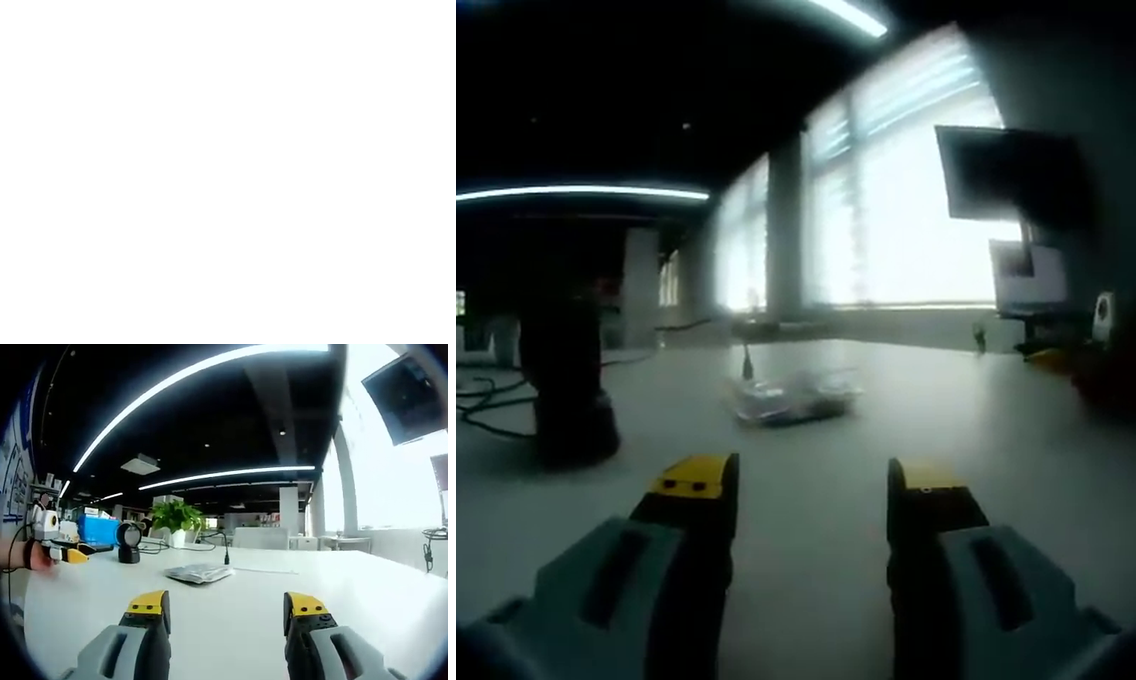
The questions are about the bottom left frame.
Q: From the camera's point of view, is the stand near <127, 542> more than 8.6in away? (Y/N)
A: Y.
Q: Say the depth of the thin black upright stalk near <227, 560>.
A: ~21.4in.
Q: The potted plant near <177, 517> or the blue box near <98, 530>: which one is farther away from the camera?
A: The potted plant.
